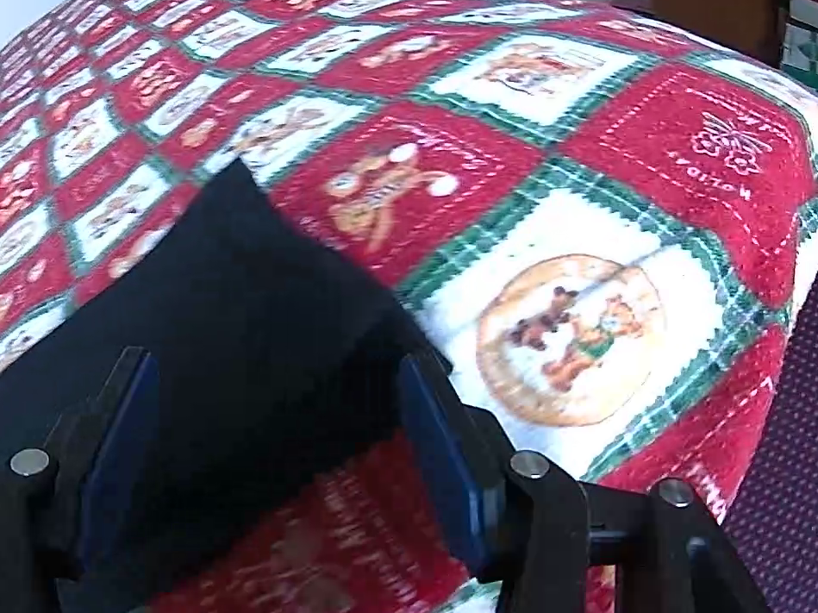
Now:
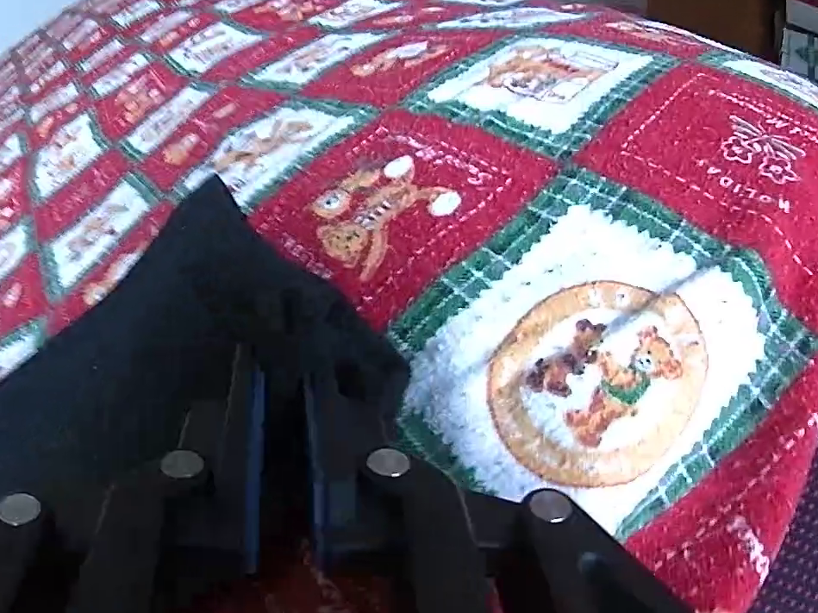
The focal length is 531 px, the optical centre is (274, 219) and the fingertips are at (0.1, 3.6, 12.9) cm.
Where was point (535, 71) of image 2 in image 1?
[529, 68]
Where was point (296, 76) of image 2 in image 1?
[309, 65]
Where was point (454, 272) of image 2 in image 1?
[449, 245]
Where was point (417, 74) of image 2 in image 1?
[422, 67]
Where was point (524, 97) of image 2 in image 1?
[517, 92]
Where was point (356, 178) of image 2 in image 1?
[365, 162]
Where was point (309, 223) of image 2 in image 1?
[322, 202]
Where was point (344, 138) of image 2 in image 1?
[354, 125]
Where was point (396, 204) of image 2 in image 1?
[401, 186]
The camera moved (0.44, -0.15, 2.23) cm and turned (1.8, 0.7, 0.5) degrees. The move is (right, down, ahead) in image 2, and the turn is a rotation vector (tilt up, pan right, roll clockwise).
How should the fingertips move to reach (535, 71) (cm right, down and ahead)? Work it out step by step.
In image 1: (529, 68)
Lens distortion: noticeable, but triangulation still works here
Corrected for the turn = (529, 68) rotated by (-1.8, -0.7, -0.5) degrees = (518, 85)
Disparity in x = 518 − 535 = -17 px
Pixels from centre = 518 − 274 = 244 px
Depth = (focal length × move right − pixels from centre × move ahead) ÷ disparity = (531 × 0.44 − 244 × 2.23) ÷ (-17) = (233.64 − 544.12) ÷ (-17) = -310.48 ÷ (-17) = 18.3 cm
Right of the camera ≈ 10.2 cm
Down from the camera ≈ -5.7 cm
Offset = (right, down, depth) − fingertips = (10.2, -5.7, 18.3) − (0.1, 3.6, 12.9) = (10.1, -9.3, 5.4) cm
Is that point where the fingertips would close? no
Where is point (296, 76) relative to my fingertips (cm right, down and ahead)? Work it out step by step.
In image 1: (309, 65)
Lens distortion: small
Corrected for the turn = (309, 65) rotated by (-1.8, -0.7, -0.5) degrees = (301, 83)
Disparity in y = 83 − 76 = 7 px, too small to triangulate
Depth ≈ 33.5 cm
Right of the camera ≈ 1.4 cm
Down from the camera ≈ -9.3 cm
Offset = (right, down, depth) − fingertips = (1.4, -9.3, 33.5) − (0.1, 3.6, 12.9) = (1.3, -12.9, 20.6) cm
Is that point where the fingertips would close? no
